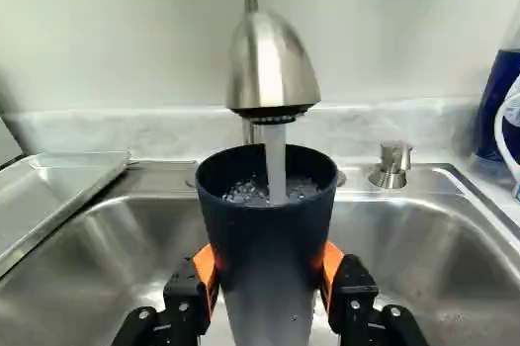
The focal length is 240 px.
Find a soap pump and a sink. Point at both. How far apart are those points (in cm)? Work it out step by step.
Soap pump: at (392, 165), depth ≈ 33.7 cm
Sink: at (415, 255), depth ≈ 34.7 cm
Difference in the image plane ≈ 13.6 cm
Depth difference = 34.7 − 33.7 = 1.0 cm
Total distance = √(difference in the image plane² + depth difference²) = √(13.6² + 1.0²) = 13.6 cm
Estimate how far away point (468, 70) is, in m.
0.36
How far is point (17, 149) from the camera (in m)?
0.45
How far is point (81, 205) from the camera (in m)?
0.34
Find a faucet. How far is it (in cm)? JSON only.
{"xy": [273, 64], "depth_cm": 11.8}
